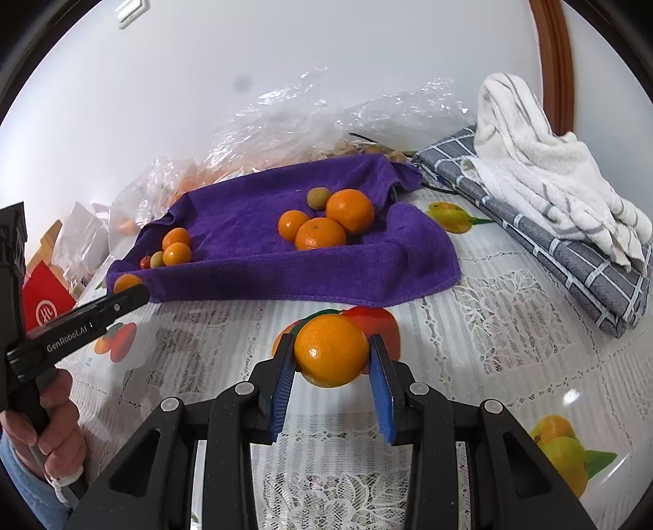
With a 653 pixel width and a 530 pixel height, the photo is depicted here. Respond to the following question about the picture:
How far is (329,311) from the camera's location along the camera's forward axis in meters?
0.17

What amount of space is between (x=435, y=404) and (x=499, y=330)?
0.10 metres

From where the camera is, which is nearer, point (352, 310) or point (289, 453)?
point (289, 453)

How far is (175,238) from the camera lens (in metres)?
0.26

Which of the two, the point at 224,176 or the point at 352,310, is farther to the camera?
the point at 224,176

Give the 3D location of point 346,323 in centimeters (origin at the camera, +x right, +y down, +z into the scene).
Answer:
(0.6, 2.1, 10.9)

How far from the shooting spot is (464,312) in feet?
0.49

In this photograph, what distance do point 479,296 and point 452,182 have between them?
15.2cm

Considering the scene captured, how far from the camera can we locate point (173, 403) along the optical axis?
0.06 metres

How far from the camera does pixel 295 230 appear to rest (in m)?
0.22

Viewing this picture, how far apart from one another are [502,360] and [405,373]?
3.21 inches

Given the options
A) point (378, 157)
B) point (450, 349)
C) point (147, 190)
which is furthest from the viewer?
point (147, 190)

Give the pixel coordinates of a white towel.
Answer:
(543, 163)

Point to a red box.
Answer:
(43, 298)

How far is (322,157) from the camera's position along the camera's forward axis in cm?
32.6

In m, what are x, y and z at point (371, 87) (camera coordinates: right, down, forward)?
(0.067, -0.320, 0.333)

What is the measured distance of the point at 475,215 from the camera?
22.8cm

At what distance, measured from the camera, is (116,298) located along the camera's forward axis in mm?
139

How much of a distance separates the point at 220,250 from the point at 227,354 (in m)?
0.14
